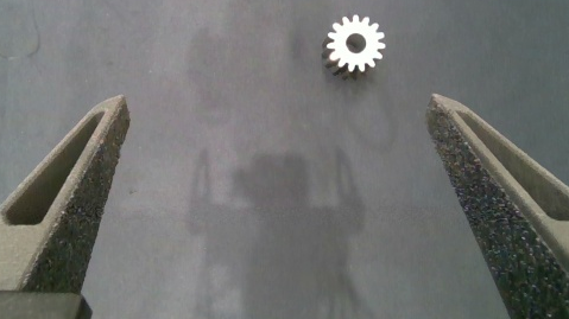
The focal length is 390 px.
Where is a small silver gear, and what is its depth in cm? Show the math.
Pixel: (353, 45)
Endpoints: (331, 67), (375, 24)
Size in the image = sqrt((375 - 331)^2 + (67 - 24)^2) = 62 px
Actual size: about 4.3 cm
Distance from the camera = focal length * actual size / size in the image = 390 * 4.3 / 62 = 27.0 cm
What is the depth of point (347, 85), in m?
0.301
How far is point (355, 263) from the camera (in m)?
0.292
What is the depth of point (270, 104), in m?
0.302
